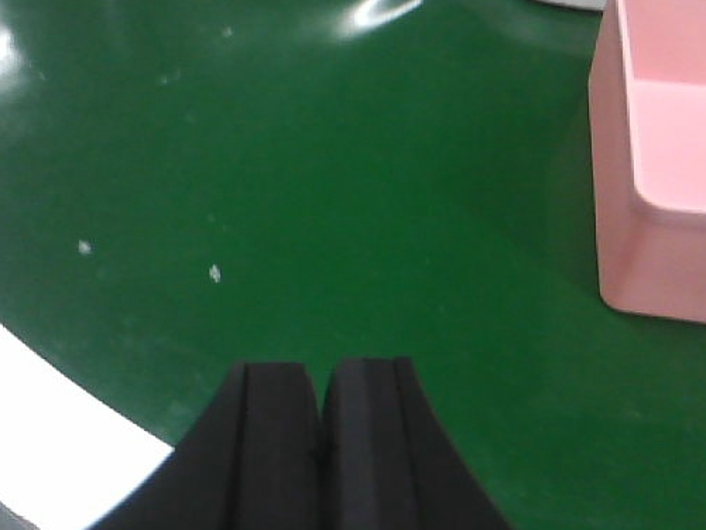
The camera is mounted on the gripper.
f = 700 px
**Question:** Do you see a pink bin anywhere?
**Answer:** Yep

